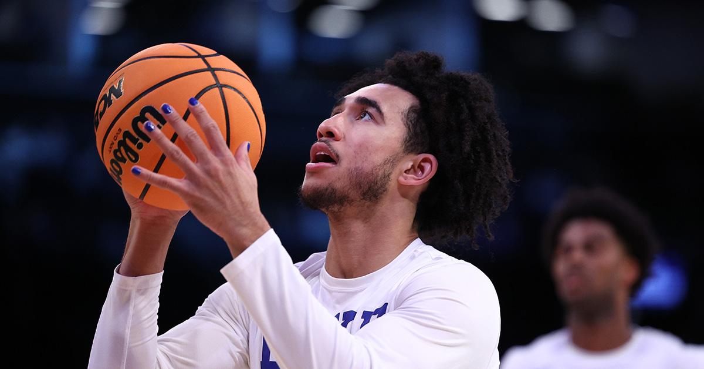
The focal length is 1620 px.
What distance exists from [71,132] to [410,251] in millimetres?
10061

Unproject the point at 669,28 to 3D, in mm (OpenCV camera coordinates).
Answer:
(3567, -1752, 18234)

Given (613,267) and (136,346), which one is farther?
(613,267)

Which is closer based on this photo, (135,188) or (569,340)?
(135,188)

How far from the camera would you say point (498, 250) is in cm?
1756

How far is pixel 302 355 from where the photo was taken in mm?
4187

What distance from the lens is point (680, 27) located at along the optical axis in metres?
18.2

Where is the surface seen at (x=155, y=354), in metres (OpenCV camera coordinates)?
(-0.65, 0.56, 5.36)

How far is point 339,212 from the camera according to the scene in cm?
596

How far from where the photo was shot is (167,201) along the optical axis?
505 centimetres

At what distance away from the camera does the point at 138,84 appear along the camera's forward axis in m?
4.98

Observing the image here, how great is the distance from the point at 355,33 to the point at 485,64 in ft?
5.01

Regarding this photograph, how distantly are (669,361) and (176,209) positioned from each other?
5.96 metres

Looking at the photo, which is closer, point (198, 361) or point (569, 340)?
point (198, 361)

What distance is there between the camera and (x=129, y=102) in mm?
4934

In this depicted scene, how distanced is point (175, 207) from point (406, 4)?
37.4ft

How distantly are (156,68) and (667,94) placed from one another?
45.9ft

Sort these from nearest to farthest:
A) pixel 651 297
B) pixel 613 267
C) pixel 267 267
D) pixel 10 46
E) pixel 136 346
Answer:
pixel 267 267
pixel 136 346
pixel 613 267
pixel 10 46
pixel 651 297

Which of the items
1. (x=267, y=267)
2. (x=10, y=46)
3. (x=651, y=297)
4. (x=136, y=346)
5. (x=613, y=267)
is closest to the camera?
(x=267, y=267)

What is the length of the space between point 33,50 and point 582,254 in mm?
6279

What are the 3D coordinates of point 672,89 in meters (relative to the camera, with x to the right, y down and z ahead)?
(3.65, -1.09, 18.47)

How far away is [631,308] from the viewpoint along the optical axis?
55.7ft

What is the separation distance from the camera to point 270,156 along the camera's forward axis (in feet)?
53.5
